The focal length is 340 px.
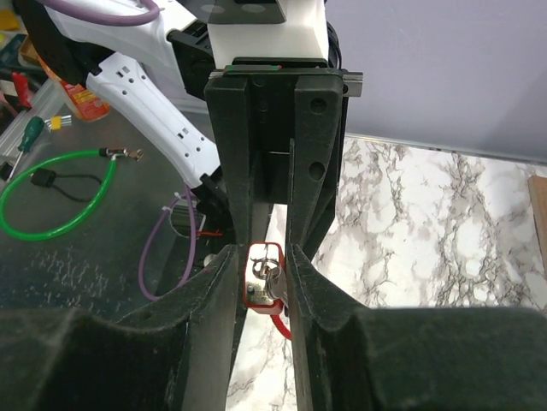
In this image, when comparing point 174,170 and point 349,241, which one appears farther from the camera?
point 174,170

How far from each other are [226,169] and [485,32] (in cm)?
56.5

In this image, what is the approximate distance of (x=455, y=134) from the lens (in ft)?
2.32

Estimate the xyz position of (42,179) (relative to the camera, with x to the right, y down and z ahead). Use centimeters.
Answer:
(-45.5, -5.4, 64.7)

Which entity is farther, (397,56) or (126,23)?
(397,56)

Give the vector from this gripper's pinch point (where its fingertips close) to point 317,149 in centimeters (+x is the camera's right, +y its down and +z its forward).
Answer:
(2.7, -4.9, 1.9)

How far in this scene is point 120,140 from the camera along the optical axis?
71.3 centimetres

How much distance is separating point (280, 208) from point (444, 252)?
29.3 centimetres

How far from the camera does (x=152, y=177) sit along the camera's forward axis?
66.1 centimetres

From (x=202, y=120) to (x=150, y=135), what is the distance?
30.5 cm

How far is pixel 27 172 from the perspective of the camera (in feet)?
2.18

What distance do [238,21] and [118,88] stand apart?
0.32m

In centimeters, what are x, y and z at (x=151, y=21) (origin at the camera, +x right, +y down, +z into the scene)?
(-10.9, -16.3, 29.2)

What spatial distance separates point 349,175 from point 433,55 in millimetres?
255

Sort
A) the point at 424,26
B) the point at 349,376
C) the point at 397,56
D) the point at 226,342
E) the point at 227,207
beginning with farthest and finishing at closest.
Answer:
the point at 397,56 → the point at 424,26 → the point at 227,207 → the point at 226,342 → the point at 349,376

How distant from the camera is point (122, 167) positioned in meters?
0.68

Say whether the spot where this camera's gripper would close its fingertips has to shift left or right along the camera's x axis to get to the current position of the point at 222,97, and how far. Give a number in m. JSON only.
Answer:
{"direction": "left", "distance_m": 0.020}

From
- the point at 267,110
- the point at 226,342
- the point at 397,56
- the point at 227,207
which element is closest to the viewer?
the point at 226,342

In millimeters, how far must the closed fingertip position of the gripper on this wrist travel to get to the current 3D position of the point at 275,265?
25

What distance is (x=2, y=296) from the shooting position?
21.41 inches

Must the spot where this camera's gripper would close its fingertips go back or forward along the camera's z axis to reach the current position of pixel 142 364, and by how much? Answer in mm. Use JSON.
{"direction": "back", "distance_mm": 100}

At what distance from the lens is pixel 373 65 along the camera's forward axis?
24.32 inches

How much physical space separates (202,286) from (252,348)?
0.45 metres

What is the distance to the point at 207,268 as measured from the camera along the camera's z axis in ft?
0.36

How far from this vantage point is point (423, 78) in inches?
24.32

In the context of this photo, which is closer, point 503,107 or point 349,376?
point 349,376

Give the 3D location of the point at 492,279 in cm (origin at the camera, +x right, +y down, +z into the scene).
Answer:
(35.5, 11.8, 54.4)
